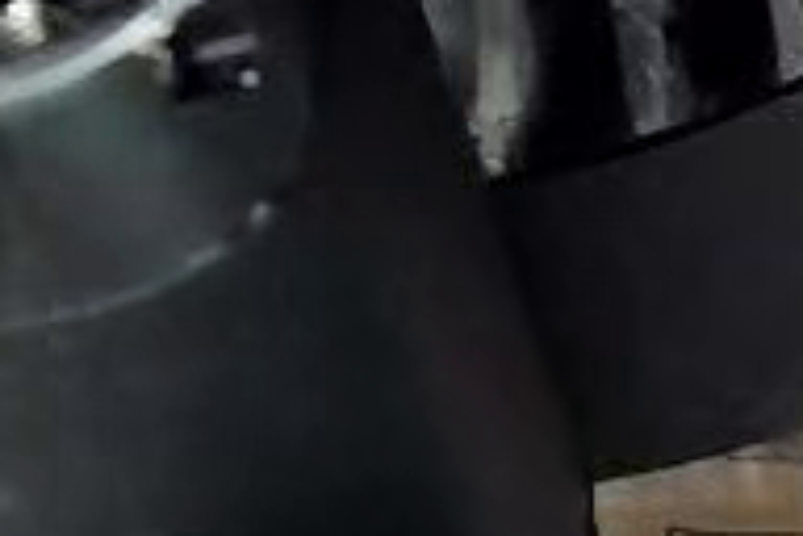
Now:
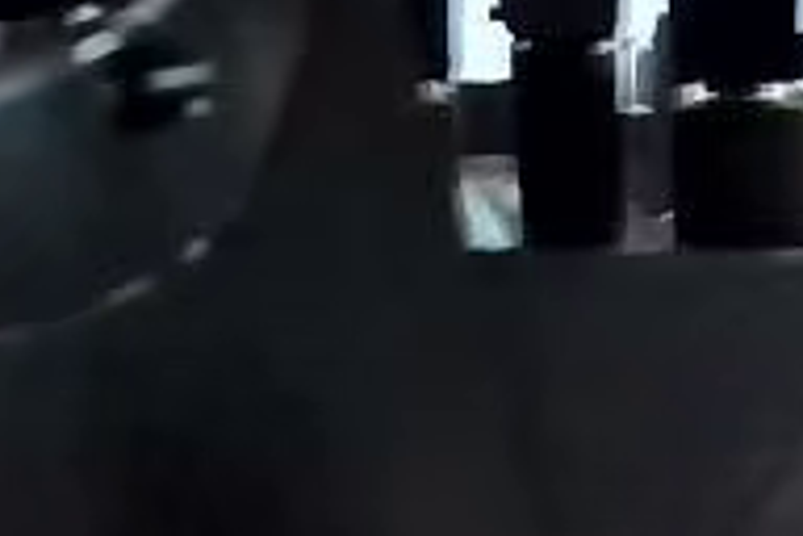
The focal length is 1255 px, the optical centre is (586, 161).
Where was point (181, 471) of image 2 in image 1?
moved
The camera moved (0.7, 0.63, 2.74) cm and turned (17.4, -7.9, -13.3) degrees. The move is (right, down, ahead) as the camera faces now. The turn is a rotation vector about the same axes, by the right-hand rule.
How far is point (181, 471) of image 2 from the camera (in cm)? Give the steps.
In image 1: it moved, so can't triangulate
Estimated depth: about 6.5 cm
